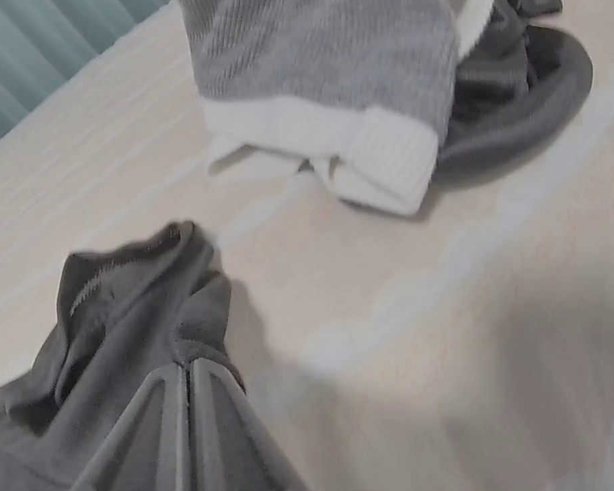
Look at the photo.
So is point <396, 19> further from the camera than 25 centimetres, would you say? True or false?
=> False.
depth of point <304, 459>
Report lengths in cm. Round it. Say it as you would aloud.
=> Ten centimetres.
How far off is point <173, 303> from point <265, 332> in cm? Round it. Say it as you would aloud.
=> Four centimetres.
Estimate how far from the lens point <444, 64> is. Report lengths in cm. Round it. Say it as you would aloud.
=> Eleven centimetres.
